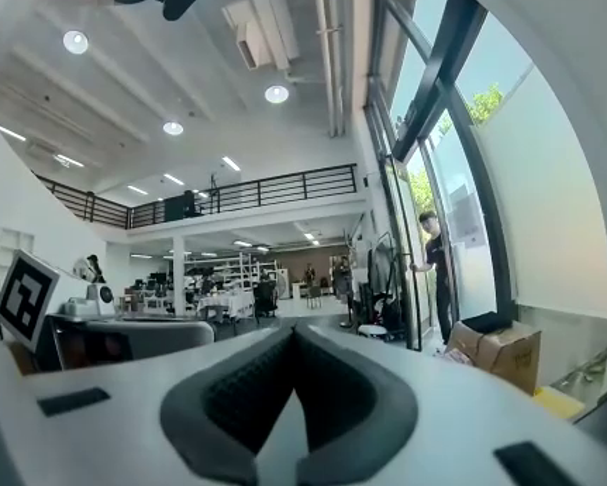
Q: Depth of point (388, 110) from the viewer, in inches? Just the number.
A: 120.4
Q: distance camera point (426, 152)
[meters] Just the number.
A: 2.068
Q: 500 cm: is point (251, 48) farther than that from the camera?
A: no
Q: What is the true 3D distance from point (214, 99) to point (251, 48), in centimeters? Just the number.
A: 223.0
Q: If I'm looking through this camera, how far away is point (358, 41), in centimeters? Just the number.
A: 253.3
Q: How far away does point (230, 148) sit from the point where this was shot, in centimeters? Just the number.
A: 527.2
